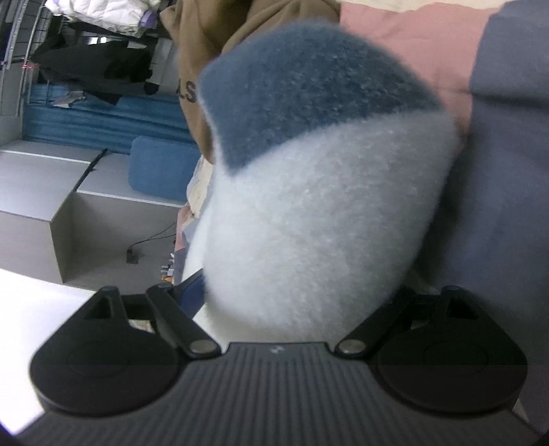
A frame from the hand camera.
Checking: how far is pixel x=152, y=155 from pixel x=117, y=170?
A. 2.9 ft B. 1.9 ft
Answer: B
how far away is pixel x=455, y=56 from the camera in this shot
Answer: 0.3 ft.
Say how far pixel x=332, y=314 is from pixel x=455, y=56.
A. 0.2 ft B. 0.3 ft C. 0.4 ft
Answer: C
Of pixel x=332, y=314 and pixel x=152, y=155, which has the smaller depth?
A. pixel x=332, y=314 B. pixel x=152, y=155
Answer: A
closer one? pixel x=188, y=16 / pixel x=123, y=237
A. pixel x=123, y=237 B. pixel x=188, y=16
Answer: B
